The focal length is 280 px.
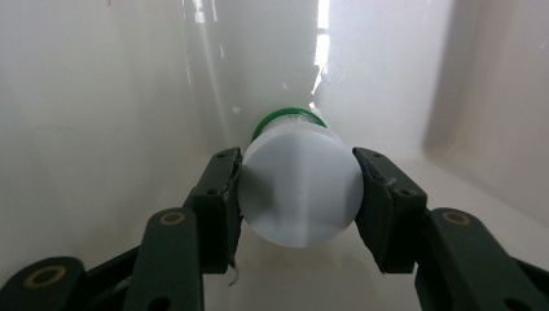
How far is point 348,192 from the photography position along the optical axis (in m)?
0.088

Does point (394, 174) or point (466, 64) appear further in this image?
point (466, 64)

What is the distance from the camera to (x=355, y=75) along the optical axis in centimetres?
15.2

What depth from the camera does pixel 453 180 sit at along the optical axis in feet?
0.527

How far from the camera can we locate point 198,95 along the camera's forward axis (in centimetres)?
15.2

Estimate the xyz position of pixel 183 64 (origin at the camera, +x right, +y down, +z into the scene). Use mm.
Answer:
(-47, -47, 144)

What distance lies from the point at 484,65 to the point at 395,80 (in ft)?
0.157

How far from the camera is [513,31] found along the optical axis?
142mm

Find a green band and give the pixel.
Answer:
(288,110)

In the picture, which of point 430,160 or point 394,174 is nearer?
point 394,174

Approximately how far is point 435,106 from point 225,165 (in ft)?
0.439

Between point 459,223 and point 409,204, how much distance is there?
0.037 ft

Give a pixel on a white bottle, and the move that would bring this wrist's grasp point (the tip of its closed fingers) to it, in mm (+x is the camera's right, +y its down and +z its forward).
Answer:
(298, 195), offset (-1, 6, -25)

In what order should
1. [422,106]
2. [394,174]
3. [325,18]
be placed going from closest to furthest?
[394,174]
[325,18]
[422,106]

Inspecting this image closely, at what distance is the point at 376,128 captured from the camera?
0.542ft

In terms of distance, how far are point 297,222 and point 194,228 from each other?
35mm

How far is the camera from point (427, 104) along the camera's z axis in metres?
0.161

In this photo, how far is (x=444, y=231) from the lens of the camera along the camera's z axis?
63mm

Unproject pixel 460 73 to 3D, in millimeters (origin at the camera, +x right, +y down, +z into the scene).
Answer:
(103, -45, 155)
